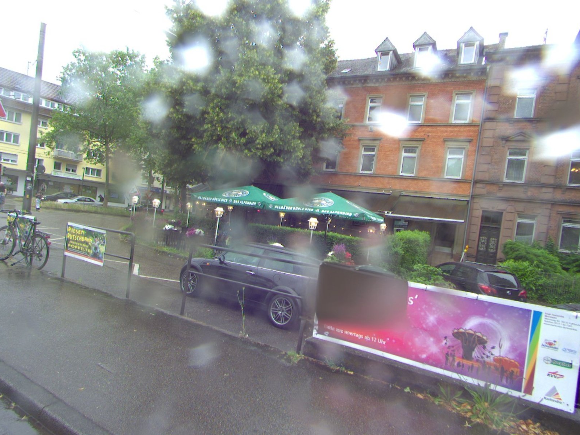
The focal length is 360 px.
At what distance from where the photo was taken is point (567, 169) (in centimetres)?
2069

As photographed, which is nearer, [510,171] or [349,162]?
[510,171]

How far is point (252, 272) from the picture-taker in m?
6.83

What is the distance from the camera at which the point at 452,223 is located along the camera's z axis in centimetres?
2018

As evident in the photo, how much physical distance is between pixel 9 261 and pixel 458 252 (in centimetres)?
2267

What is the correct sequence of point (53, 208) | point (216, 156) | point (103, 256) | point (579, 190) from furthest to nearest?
point (53, 208), point (579, 190), point (216, 156), point (103, 256)

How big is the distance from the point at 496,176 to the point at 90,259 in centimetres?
2272

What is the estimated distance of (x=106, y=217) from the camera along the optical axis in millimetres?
30899

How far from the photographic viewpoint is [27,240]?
23.3 feet

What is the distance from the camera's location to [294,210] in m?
13.9

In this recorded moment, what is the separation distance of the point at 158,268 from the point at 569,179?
22.3m

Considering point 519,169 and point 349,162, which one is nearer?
point 519,169

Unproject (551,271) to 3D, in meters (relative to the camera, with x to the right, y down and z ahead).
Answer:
(10.93, 2.19, 15.37)

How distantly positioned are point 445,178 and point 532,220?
5258 millimetres

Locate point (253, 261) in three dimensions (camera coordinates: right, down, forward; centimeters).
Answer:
(-89, 104, 861)

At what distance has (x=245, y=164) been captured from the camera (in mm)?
20825

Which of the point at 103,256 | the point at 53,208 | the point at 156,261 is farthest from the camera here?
the point at 53,208

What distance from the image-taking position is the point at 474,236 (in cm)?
2240

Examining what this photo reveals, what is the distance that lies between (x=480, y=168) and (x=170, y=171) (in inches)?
736

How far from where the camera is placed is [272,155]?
19.8m

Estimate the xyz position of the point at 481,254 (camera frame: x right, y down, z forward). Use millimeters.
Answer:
(11703, 2208, 22398)

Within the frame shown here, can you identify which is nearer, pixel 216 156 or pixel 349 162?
pixel 216 156

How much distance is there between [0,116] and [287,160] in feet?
53.8
